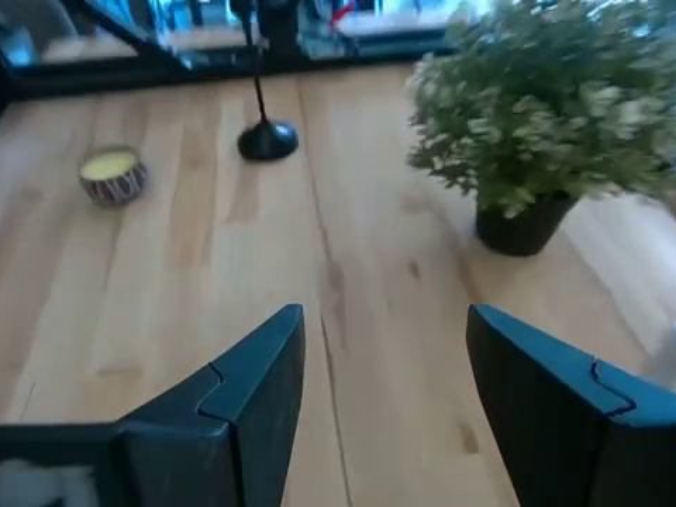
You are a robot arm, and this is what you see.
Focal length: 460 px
Operator: What is the depth value of the spot at pixel column 113, row 455? (Unit: cm) Number only.
Robot: 3.6
Operator: Is the spot at pixel column 609, row 340 nearer than 20 centimetres to the camera or not?
Robot: nope
Operator: Depth check: is the spot at pixel column 51, row 311 in front of the spot at pixel column 217, row 109 from the camera's point of view?
Robot: yep
Operator: Judge whether the spot at pixel column 175, row 83 lies more than 100 centimetres away from the camera.
Robot: nope
Operator: How far away does the spot at pixel column 423, row 210 sit from the point where this was shot? (Unit: cm) Number only.
Robot: 44.1
Operator: How far back from the lens is the spot at pixel column 547, row 188? (Unit: cm) Number only.
Robot: 28.1
